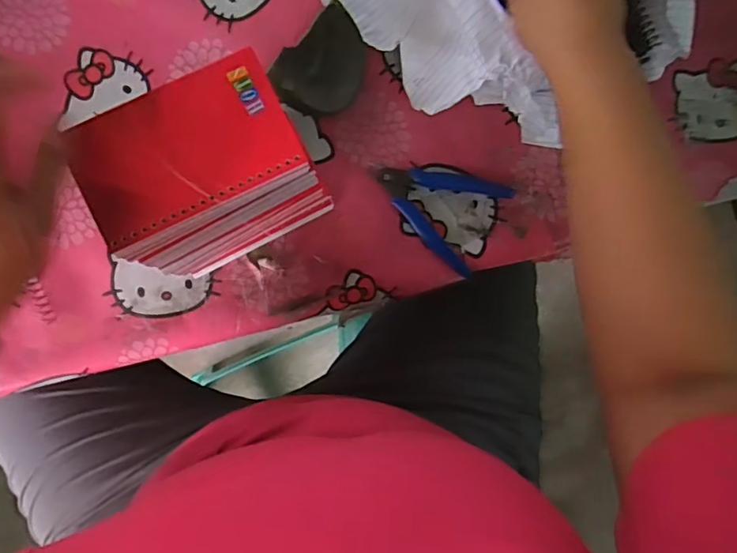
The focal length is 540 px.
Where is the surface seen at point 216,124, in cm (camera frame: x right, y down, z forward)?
(-9.3, -9.3, 32.8)

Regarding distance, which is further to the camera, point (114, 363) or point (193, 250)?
point (114, 363)

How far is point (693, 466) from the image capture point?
10.48 inches

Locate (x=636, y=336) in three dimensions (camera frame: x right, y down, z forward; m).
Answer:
(0.152, 0.034, 0.315)

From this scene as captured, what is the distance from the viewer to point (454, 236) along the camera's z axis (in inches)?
18.64

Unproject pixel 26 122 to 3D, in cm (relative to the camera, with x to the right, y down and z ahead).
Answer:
(-16.1, -7.3, 24.8)

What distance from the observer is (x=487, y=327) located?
1.731 feet

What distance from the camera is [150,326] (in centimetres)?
44.0

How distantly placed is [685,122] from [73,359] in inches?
22.33

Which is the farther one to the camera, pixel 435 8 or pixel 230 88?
pixel 435 8

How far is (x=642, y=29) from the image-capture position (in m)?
0.458

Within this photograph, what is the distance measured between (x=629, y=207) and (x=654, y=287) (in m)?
0.050

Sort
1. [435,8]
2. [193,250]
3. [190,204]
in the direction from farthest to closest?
1. [435,8]
2. [193,250]
3. [190,204]

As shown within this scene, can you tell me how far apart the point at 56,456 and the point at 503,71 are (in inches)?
19.34

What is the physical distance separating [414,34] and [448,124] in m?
0.079

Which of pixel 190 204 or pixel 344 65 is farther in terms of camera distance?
pixel 344 65

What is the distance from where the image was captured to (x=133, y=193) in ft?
1.047

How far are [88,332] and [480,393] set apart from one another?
33.7 centimetres

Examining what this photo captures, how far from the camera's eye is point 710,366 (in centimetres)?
28.4

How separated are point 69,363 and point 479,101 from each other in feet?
1.342

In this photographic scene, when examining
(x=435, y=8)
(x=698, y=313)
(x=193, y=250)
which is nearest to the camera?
(x=698, y=313)

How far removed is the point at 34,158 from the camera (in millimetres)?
253

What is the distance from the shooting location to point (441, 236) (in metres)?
0.473
